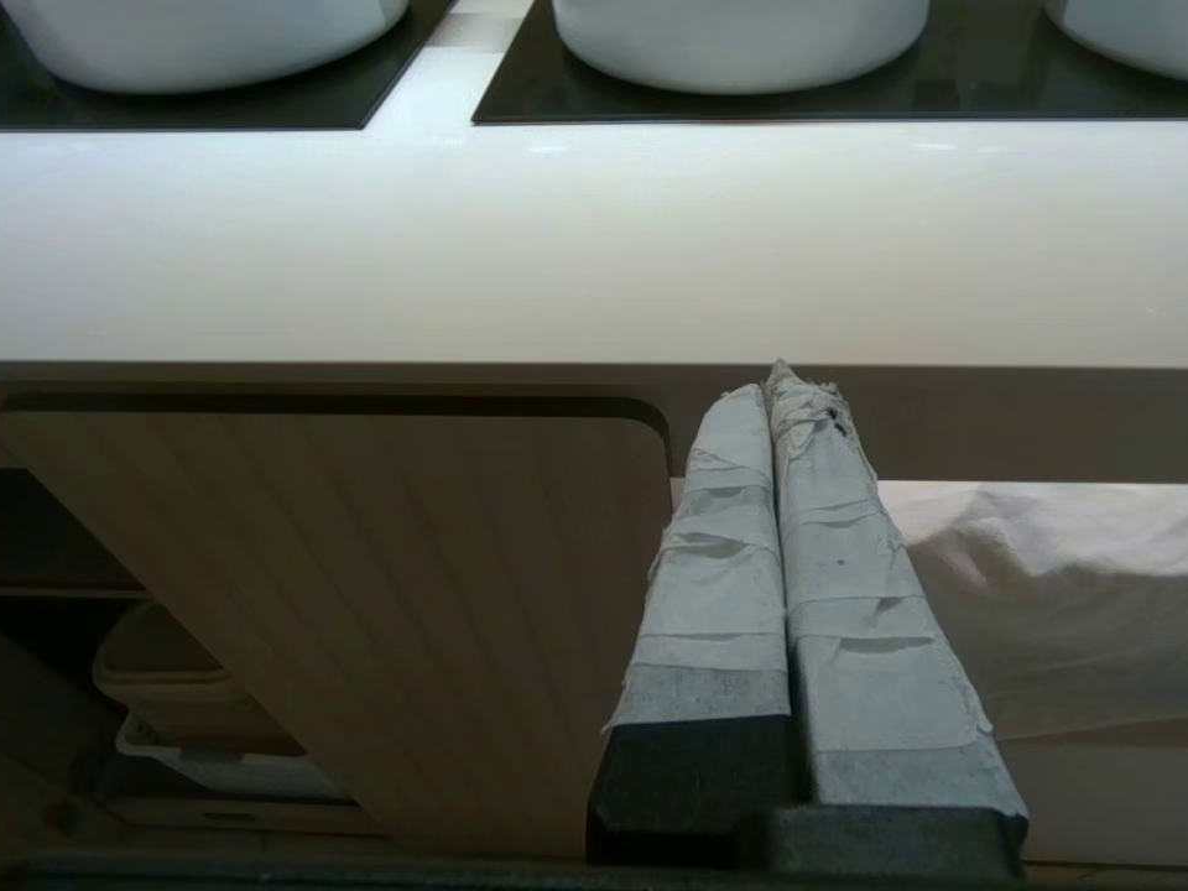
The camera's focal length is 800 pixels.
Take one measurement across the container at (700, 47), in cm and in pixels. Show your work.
Real size ≈ 26.4 cm
Opposite edges: (568, 47), (908, 47)
Size in pixels = 908 - 568 = 340 px
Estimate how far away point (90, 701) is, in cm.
100.8
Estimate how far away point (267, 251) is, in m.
0.462
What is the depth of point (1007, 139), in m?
0.523
